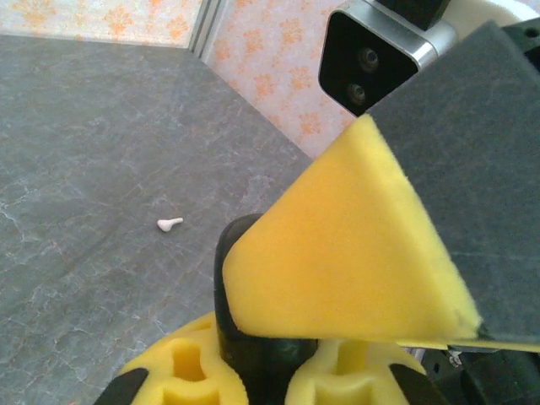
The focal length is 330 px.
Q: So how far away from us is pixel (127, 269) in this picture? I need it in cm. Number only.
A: 32.8
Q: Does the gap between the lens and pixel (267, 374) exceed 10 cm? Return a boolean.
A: False
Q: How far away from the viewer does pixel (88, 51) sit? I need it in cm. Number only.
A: 56.7
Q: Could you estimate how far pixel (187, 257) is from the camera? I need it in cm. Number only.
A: 37.0
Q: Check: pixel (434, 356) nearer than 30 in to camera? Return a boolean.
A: True
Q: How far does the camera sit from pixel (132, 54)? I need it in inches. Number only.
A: 25.0
